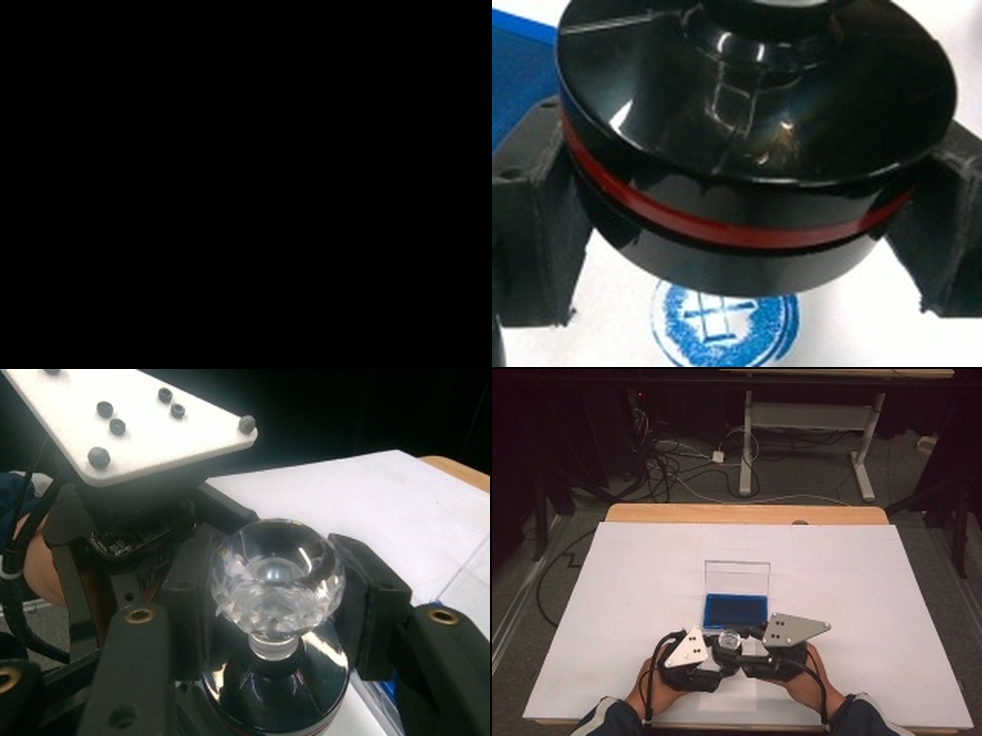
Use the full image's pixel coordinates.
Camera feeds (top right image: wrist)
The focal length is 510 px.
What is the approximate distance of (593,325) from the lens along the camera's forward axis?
0.477ft

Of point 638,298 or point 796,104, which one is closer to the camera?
point 796,104

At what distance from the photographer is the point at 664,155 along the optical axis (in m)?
0.05

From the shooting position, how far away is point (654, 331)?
0.14m

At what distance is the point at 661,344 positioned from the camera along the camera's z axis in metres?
0.14

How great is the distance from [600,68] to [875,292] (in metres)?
0.12

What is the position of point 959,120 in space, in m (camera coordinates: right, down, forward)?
(0.083, -0.024, 0.195)

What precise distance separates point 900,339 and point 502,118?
147mm

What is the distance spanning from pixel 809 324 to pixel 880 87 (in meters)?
0.10

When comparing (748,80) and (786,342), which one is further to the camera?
(786,342)

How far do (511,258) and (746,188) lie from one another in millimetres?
37

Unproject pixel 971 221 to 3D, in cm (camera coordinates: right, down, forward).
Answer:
(3.2, 0.5, 7.2)

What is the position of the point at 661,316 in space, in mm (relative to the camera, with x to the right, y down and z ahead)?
(-22, 38, 147)

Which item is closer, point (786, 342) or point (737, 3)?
point (737, 3)

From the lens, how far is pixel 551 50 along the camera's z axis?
0.647 ft

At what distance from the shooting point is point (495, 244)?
67mm

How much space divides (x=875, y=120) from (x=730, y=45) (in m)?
0.02

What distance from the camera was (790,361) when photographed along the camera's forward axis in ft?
0.46

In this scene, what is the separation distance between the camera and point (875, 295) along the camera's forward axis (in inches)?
6.01

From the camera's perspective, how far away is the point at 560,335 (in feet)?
0.47
